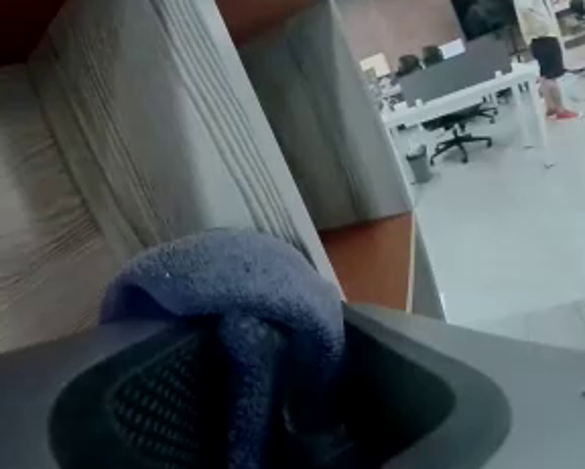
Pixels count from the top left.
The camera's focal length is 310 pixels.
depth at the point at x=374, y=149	34 cm
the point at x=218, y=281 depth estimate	9 cm
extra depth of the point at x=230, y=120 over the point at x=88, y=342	2 cm
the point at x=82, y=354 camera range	7 cm
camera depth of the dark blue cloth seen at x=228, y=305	9 cm
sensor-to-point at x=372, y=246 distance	34 cm
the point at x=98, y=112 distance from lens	12 cm
